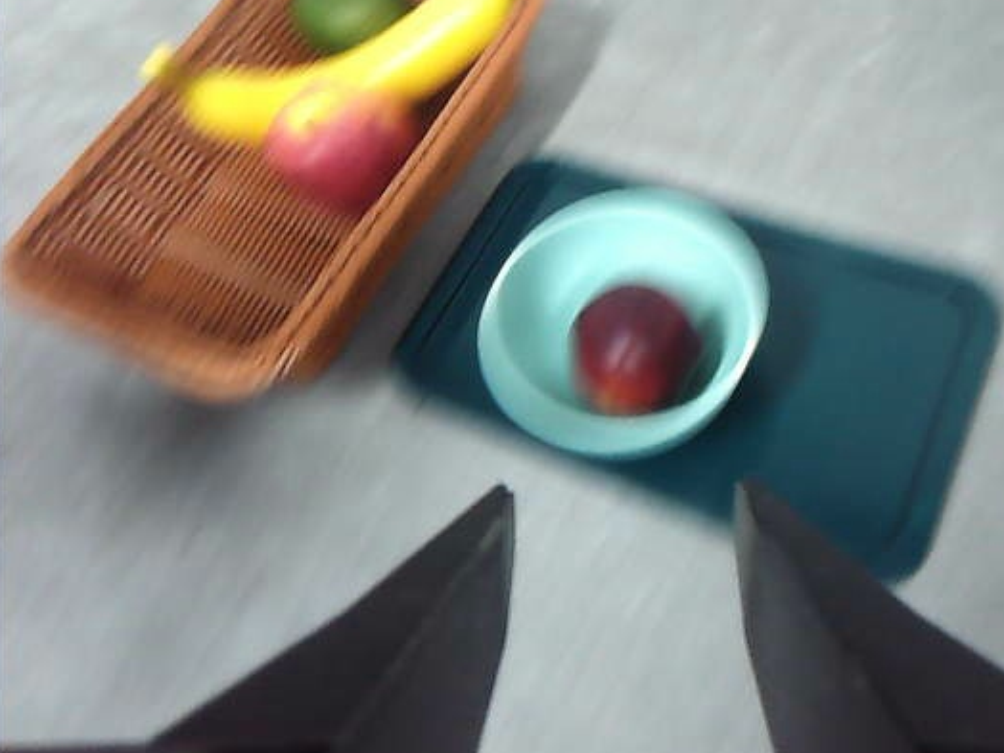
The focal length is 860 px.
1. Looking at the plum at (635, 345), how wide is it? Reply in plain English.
About 0.055m.
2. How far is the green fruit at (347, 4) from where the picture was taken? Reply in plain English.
0.508m or so.
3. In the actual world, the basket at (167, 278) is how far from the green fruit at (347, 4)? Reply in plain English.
The distance is about 0.188m.
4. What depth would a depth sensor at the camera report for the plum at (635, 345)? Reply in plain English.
Close to 0.363m.
